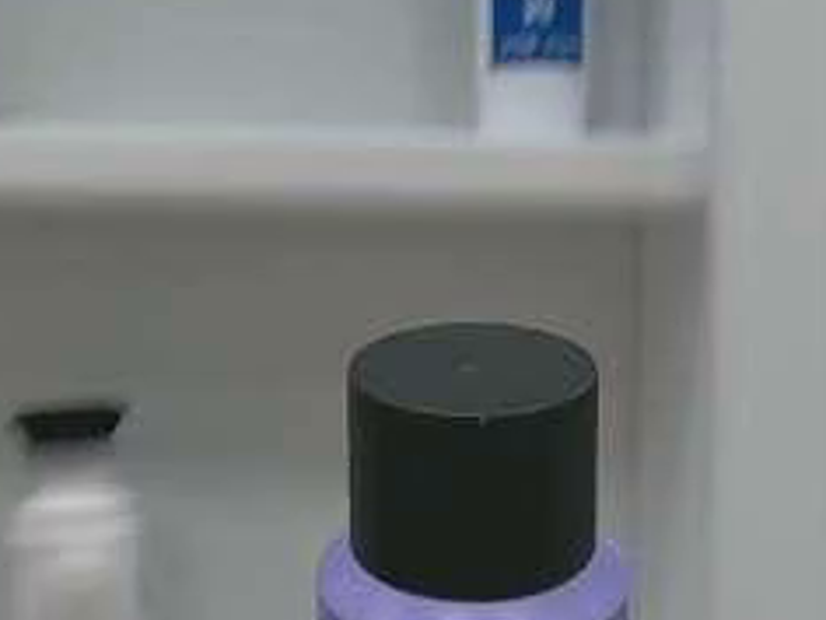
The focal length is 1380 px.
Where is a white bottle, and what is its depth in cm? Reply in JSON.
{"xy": [71, 537], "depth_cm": 36.7}
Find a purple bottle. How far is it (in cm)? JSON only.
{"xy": [470, 590], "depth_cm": 18.9}
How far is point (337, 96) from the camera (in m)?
0.44
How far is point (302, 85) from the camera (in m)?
0.43
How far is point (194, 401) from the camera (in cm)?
43.8
